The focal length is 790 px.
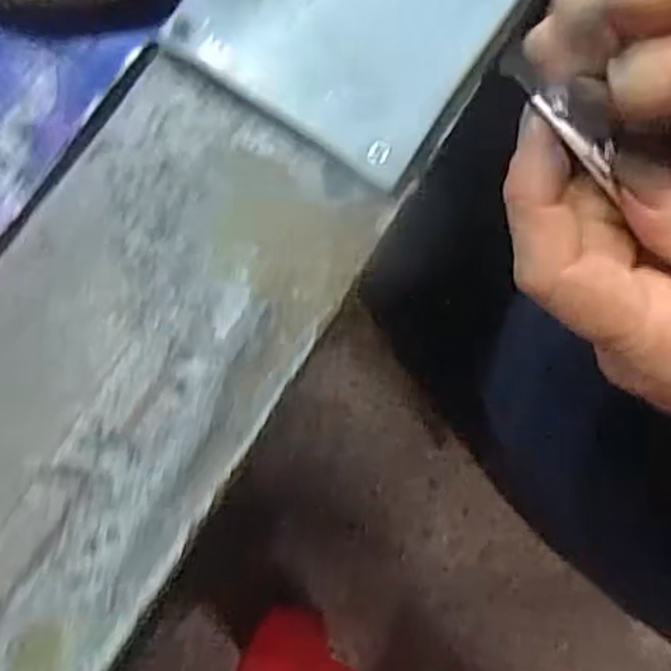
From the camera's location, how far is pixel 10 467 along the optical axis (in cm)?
24.8

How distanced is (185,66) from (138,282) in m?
0.07

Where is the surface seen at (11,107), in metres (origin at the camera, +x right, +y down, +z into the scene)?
(-0.107, -0.076, 0.258)

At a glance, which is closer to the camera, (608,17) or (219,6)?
(608,17)

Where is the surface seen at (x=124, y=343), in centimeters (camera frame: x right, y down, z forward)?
(-6.6, 0.1, 25.1)

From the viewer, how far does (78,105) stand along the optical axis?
0.843 feet

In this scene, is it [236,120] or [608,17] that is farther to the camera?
[236,120]

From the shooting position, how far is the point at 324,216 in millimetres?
254

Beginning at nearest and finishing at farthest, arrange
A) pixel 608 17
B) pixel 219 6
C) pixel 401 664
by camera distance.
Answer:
pixel 608 17 < pixel 219 6 < pixel 401 664

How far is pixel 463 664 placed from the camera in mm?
879

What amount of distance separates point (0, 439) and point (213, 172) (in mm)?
105

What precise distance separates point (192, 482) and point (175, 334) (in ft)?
0.15

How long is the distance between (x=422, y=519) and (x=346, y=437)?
12.4 cm

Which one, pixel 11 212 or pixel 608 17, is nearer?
pixel 608 17

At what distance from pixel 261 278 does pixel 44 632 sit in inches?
4.72

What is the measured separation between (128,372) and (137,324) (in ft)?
0.05

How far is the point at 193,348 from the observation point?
25.0 cm

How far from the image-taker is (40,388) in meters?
0.25

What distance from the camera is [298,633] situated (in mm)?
859

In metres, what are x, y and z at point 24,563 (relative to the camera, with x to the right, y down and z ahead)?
(-0.091, 0.065, 0.244)

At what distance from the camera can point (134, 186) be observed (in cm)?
25.9

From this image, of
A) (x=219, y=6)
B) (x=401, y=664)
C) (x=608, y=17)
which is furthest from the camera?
(x=401, y=664)

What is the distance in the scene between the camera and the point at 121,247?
0.840 feet
